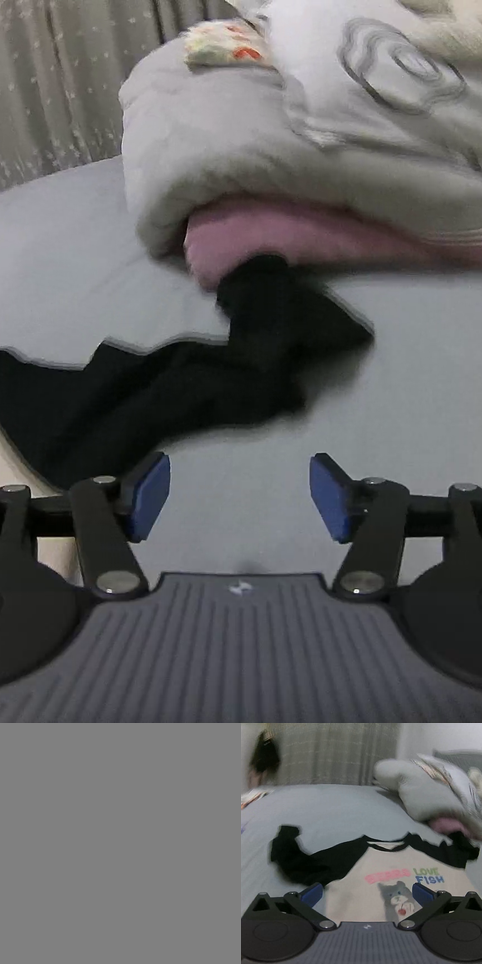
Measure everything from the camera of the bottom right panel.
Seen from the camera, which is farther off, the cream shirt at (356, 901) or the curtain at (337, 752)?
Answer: The curtain.
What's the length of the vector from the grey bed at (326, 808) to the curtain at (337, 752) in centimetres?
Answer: 179.9 cm.
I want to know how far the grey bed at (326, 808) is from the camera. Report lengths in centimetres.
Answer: 63.7 cm.
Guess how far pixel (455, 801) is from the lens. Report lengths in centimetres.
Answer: 49.5 cm.
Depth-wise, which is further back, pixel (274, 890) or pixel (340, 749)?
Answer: Pixel (340, 749).
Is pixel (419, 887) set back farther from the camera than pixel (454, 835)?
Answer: No.
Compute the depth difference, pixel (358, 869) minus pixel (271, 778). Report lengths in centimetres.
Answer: -157.8 cm.
